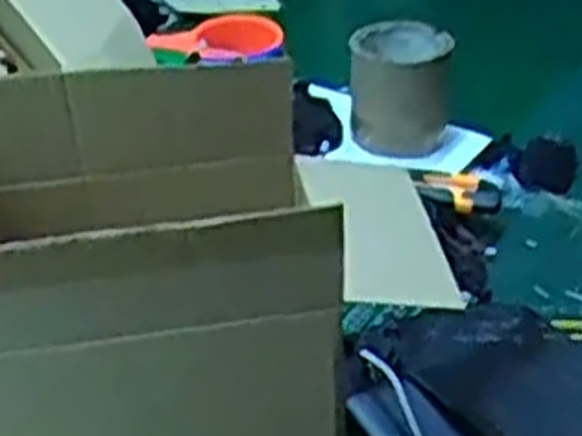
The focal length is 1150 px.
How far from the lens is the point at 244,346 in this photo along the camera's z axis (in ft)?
1.666

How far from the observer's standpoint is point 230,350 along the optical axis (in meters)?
0.509

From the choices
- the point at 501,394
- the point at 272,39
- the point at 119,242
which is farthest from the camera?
the point at 272,39

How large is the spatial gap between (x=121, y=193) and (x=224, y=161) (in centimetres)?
5.5

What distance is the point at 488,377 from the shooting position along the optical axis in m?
0.669

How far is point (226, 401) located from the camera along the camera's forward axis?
53.1 cm

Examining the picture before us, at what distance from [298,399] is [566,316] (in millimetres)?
328

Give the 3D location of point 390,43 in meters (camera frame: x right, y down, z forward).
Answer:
(0.084, -0.147, 0.977)

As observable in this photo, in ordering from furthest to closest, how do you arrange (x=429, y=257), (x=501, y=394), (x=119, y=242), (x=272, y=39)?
(x=272, y=39), (x=501, y=394), (x=429, y=257), (x=119, y=242)

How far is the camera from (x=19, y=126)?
0.569 m

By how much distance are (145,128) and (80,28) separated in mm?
202

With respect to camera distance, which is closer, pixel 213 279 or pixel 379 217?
pixel 213 279

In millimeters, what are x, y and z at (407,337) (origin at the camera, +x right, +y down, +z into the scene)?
(71, 73, 704)

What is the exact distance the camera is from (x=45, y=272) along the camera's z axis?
1.522ft

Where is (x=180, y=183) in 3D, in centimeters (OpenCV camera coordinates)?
(-5.6, -1.7, 58.6)

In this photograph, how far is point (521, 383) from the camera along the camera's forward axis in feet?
2.181

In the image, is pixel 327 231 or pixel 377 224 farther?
pixel 377 224

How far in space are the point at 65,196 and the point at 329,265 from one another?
0.170 meters

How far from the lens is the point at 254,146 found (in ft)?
1.941

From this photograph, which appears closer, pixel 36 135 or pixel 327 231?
pixel 327 231

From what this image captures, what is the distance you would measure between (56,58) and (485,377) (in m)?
0.328

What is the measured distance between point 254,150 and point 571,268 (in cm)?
39.5

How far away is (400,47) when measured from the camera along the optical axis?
0.969m
